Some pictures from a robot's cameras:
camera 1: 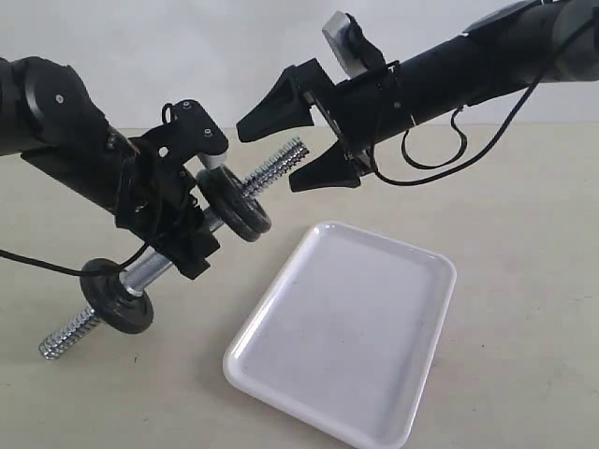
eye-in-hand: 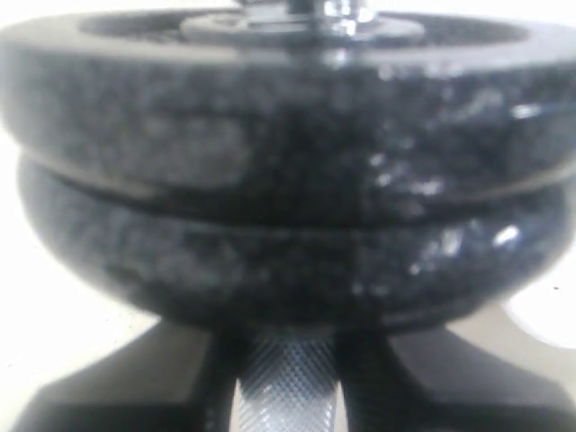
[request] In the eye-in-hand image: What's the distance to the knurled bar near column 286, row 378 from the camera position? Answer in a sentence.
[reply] The knurled bar near column 286, row 378 is at a depth of 9.8 centimeters.
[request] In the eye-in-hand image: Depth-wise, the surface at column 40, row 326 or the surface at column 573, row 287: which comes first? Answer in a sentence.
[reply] Between the surface at column 573, row 287 and the surface at column 40, row 326, the nearer to the camera turns out to be the surface at column 573, row 287.
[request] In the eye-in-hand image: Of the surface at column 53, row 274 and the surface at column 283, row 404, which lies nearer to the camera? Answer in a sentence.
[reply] Of the surface at column 283, row 404 and the surface at column 53, row 274, the one nearer the lens is the surface at column 283, row 404.
